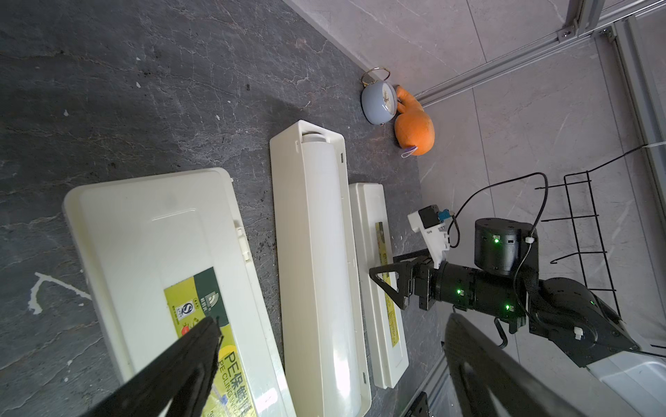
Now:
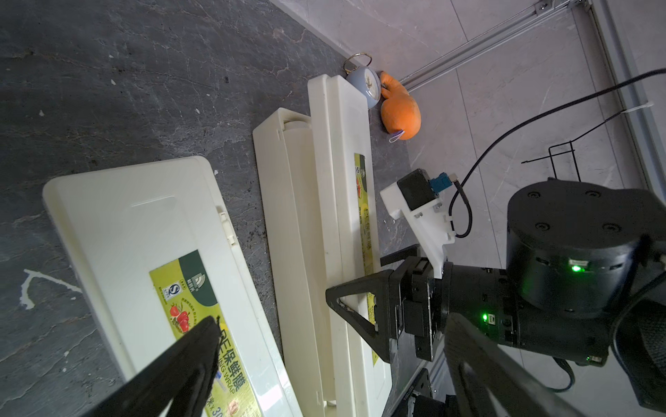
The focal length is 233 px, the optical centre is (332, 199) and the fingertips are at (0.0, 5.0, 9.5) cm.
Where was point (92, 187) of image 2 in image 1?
[117, 198]
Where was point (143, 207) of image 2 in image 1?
[162, 221]
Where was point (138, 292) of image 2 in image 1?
[151, 310]
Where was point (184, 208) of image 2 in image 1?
[203, 223]
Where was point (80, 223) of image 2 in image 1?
[100, 235]
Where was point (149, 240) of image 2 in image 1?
[166, 256]
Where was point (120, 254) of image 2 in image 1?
[137, 269]
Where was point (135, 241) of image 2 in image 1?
[152, 256]
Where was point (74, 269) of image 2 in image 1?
[86, 275]
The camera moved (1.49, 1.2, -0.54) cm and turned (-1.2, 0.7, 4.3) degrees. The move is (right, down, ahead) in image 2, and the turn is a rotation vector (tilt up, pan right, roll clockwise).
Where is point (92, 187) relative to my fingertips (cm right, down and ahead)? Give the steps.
In image 1: (117, 198)
Lens distortion: small
Corrected for the turn = (117, 198) rotated by (1.2, -0.7, -4.3) degrees = (112, 209)
Disparity in y = 209 - 187 = 22 px
Pixels from centre = 209 - 199 = 10 px
Depth = (focal length × move down - pixels from centre × move ahead) / disparity = (233 × 1.2 - 10 × (-0.54)) / 22 = (279.6 - (-5.4)) / 22 = 285 / 22 = 13.0 cm
Right of the camera = (x - centre x) × depth / focal length = (92 - 332) × 13.0 / 233 = -13.4 cm
Down from the camera = (y - centre y) × depth / focal length = (187 - 199) × 13.0 / 233 = -0.7 cm
Offset = (right, down, depth) - fingertips = (-13.4, -0.7, 13.0) - (0.0, 5.0, 9.5) = (-13.4, -5.7, 3.5) cm
Between the fingers? no
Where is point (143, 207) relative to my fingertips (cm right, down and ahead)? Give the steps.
In image 1: (162, 221)
Lens distortion: small
Corrected for the turn = (162, 221) rotated by (1.2, -0.7, -4.3) degrees = (160, 229)
Disparity in y = 229 - 207 = 22 px
Pixels from centre = 229 - 199 = 30 px
Depth = (focal length × move down - pixels from centre × move ahead) / disparity = (233 × 1.2 - 30 × (-0.54)) / 22 = (279.6 - (-16.2)) / 22 = 295.8 / 22 = 13.4 cm
Right of the camera = (x - centre x) × depth / focal length = (143 - 332) × 13.4 / 233 = -10.9 cm
Down from the camera = (y - centre y) × depth / focal length = (207 - 199) × 13.4 / 233 = 0.5 cm
Offset = (right, down, depth) - fingertips = (-10.9, 0.5, 13.4) - (0.0, 5.0, 9.5) = (-10.9, -4.5, 3.9) cm
Between the fingers? no
